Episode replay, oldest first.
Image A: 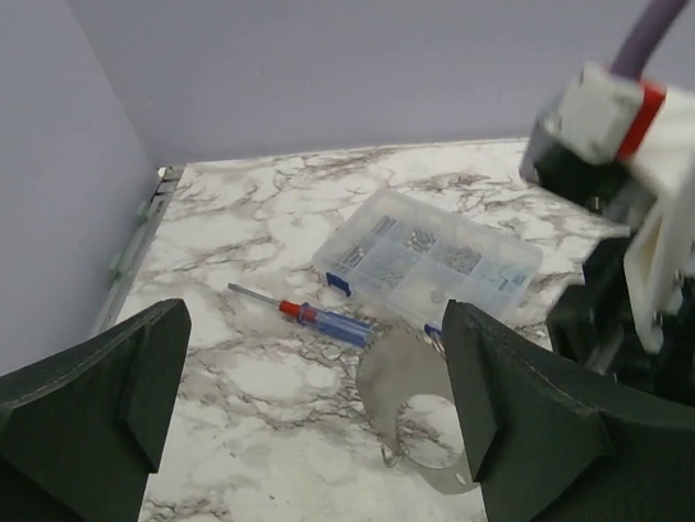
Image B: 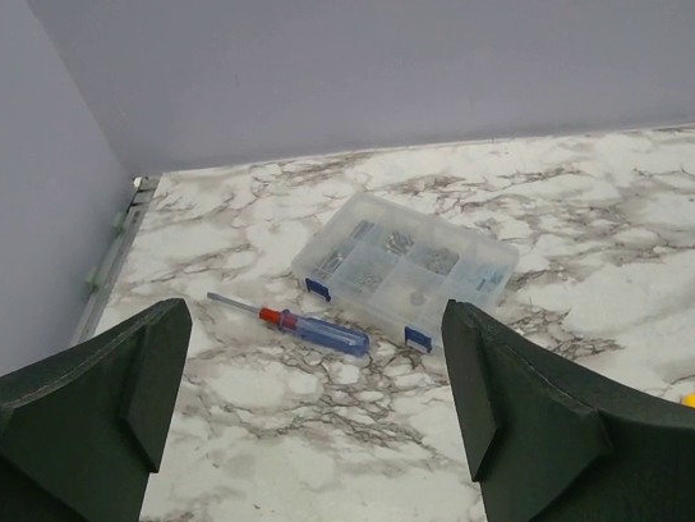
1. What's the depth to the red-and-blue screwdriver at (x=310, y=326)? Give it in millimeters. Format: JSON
{"answer_mm": 508}
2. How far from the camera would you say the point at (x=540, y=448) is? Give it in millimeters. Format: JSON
{"answer_mm": 82}
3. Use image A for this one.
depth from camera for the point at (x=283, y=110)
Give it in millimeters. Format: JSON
{"answer_mm": 693}
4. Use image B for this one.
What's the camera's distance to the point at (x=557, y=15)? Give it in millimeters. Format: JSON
{"answer_mm": 576}
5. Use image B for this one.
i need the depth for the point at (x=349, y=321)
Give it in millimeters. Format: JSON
{"answer_mm": 526}
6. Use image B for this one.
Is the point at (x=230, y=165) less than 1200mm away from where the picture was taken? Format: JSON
{"answer": true}
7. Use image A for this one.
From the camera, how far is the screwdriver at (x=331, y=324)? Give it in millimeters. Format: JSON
{"answer_mm": 508}
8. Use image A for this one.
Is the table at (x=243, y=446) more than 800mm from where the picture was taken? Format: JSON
{"answer": false}
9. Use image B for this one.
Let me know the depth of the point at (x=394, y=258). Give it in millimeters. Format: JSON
{"answer_mm": 522}
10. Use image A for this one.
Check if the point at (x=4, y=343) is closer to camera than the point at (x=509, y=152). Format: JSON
{"answer": true}
